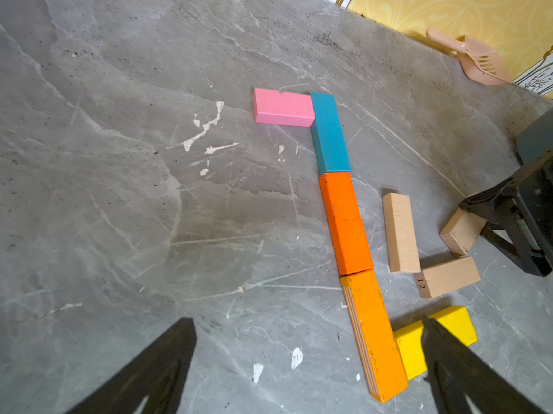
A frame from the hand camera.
Relative to where the gripper currently aims, the orange block at [385, 375] lies 6 cm to the right and 11 cm down.
Relative to the end effector, the yellow block at [452, 316] falls on the right.
The orange block at [385, 375] appears at a camera distance of 18 cm.
For the fingertips to be even with the yellow block at [452, 316], the arm must advance 9 cm.
